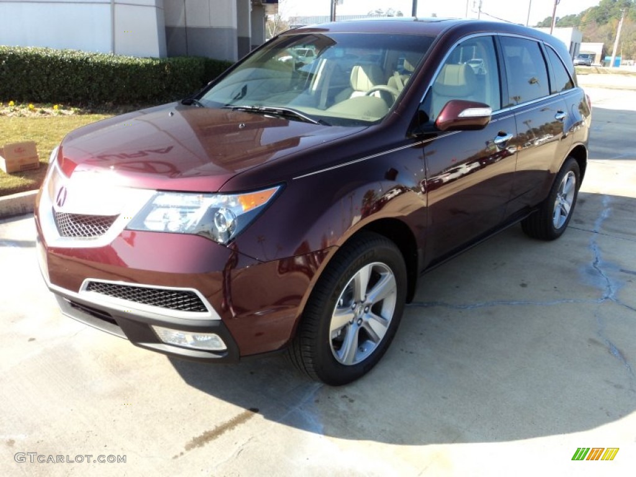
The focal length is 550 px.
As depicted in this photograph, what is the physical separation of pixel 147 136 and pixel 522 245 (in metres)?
3.60

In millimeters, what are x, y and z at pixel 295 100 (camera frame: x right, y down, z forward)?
(-134, -836, 3354)

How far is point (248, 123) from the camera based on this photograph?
302 centimetres

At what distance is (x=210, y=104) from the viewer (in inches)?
142

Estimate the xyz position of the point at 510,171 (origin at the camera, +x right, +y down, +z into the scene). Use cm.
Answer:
(135, -47, 387)

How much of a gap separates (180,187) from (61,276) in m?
0.74

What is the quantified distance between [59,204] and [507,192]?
290 centimetres

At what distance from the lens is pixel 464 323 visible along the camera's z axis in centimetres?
362

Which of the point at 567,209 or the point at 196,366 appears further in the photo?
the point at 567,209

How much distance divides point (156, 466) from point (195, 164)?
1320mm

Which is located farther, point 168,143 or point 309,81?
point 309,81

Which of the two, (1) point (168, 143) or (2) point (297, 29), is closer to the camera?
(1) point (168, 143)

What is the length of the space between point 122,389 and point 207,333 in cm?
88

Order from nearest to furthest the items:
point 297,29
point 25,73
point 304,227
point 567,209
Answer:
point 304,227
point 297,29
point 567,209
point 25,73

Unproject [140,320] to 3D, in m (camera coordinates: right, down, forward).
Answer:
(-0.75, 0.35, 2.33)

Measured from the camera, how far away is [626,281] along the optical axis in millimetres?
4336

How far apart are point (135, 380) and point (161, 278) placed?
3.20 feet

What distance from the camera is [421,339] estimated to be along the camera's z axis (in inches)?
134

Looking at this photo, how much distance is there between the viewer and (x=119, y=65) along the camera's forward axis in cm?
1031

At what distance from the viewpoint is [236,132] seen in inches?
113

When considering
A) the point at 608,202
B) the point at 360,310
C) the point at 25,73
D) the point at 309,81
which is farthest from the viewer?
the point at 25,73

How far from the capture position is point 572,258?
4.78m

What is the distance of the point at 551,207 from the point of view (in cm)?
483
